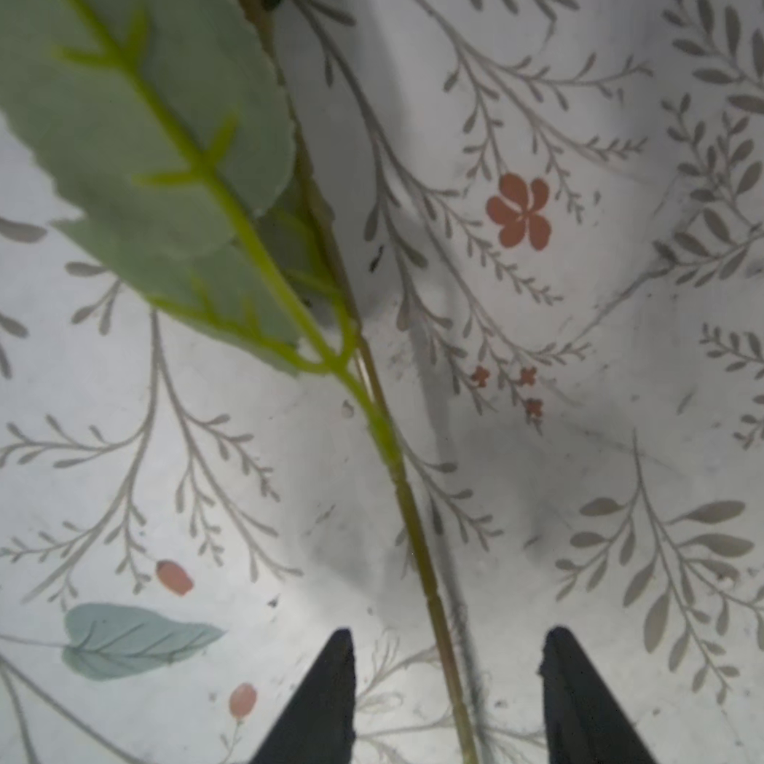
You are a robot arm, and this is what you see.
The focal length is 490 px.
> Find the true width of the leaf located at 124,639.
The real-world width of the leaf located at 124,639 is close to 14 mm.
> How much length does the leaf located at 124,639 have?
The length of the leaf located at 124,639 is about 28 mm.
> How far is the leaf located at 124,639 from me, looking through this camera?
The camera sees the leaf located at 124,639 at a depth of 106 mm.
